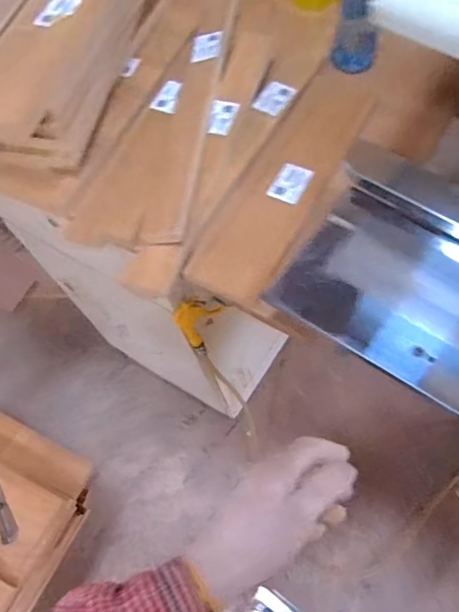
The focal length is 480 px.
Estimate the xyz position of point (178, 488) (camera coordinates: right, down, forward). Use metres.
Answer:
(-0.137, 0.500, 1.266)

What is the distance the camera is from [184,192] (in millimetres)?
636

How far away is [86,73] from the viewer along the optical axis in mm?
676

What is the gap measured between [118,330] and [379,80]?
732mm

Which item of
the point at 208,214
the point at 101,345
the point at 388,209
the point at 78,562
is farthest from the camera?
the point at 101,345

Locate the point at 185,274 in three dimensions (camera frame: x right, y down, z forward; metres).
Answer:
(-0.052, -0.036, 0.605)

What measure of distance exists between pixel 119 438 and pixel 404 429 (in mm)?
792

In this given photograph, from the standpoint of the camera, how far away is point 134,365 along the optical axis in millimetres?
1393

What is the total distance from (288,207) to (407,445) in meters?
0.819

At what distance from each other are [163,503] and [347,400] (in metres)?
0.575

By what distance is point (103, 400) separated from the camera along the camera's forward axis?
1410mm

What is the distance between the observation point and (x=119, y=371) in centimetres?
140.6

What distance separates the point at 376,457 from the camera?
1.203 metres

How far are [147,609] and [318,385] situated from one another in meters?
1.068

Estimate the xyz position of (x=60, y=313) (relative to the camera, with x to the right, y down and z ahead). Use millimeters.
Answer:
(-497, 33, 1479)

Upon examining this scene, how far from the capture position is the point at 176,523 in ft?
4.041

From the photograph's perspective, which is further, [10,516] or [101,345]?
[101,345]

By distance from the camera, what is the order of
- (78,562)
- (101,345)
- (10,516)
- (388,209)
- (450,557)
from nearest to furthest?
(388,209), (10,516), (450,557), (78,562), (101,345)

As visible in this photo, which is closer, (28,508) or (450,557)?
(28,508)

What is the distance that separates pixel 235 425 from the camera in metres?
1.320

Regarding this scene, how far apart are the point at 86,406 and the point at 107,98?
95.0 centimetres

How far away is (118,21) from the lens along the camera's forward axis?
72.5cm

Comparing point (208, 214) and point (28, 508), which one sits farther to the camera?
point (28, 508)
